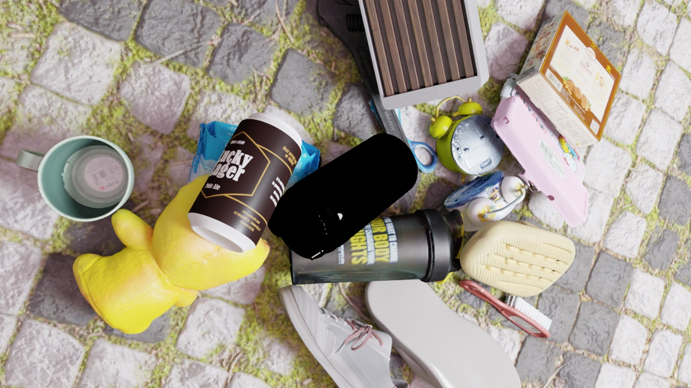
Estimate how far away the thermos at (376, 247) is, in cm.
63.2
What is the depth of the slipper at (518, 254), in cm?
68.2
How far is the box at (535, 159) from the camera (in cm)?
70.2
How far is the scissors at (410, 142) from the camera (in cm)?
68.1
